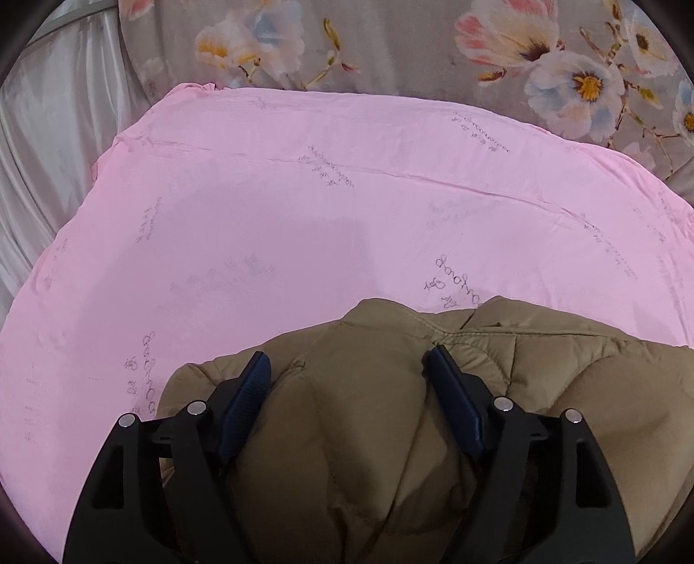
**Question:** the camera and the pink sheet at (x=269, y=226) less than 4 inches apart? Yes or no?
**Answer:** No

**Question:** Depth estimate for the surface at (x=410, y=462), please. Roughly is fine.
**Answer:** 3 inches

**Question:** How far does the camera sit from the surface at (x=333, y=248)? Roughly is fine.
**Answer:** 8 inches

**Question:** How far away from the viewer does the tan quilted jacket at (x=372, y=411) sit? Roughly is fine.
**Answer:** 4 inches

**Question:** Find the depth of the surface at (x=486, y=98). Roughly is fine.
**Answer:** 14 inches

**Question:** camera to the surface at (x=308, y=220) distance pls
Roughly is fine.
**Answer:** 9 inches

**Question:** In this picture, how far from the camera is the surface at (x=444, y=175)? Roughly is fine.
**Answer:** 10 inches

